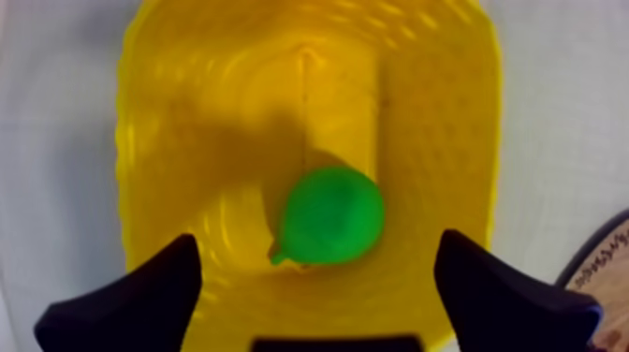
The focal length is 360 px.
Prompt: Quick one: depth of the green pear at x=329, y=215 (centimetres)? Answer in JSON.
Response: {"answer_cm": 26.7}

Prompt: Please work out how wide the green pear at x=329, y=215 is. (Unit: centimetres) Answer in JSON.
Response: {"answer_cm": 7.8}

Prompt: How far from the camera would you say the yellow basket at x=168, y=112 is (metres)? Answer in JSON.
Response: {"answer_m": 0.200}

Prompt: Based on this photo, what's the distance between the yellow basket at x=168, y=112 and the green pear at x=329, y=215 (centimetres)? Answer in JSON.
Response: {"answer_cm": 13.5}

